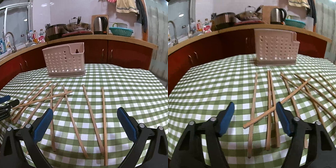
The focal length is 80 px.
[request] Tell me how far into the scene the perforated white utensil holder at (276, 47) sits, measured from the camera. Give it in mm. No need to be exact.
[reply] 260 mm
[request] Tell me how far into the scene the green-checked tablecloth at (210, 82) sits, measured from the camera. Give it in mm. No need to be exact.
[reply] 241 mm
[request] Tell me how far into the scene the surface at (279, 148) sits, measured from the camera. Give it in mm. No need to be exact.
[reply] 92 mm
